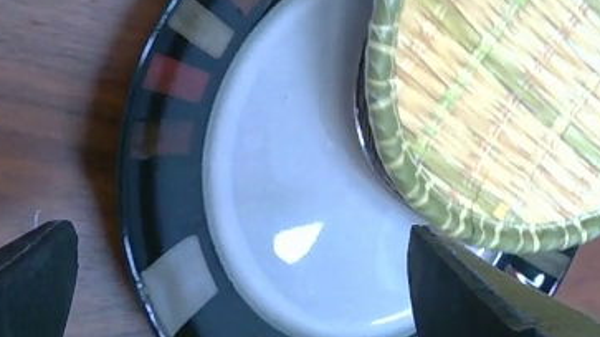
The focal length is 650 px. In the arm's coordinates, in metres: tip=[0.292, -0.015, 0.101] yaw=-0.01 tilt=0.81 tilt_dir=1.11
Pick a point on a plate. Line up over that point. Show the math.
Plate: pixel (263, 232)
Spot straight below the gripper: (160, 180)
Offset right in the image ≈ 0.042 m
Offset up in the image ≈ -0.026 m
Image right, in the arm's axes = (cos(yaw), sin(yaw)) = (cos(-0.01), sin(-0.01)) = (1.000, -0.010)
Image up, in the arm's axes = (-sin(yaw), cos(yaw)) = (0.010, 1.000)
Move = offset right × image right + offset up × image up = 0.042 × (1.000, -0.010) + (-0.026) × (0.010, 1.000) = (0.042, -0.026) m
Target = tip + move = (0.292, -0.015) + (0.042, -0.026) = (0.334, -0.041) m
Length of the move = √(0.042² + (-0.026)²) = 0.049 m
Lined up before the move (within 0.02 m)? 0.049 ≥ 0.02, so no
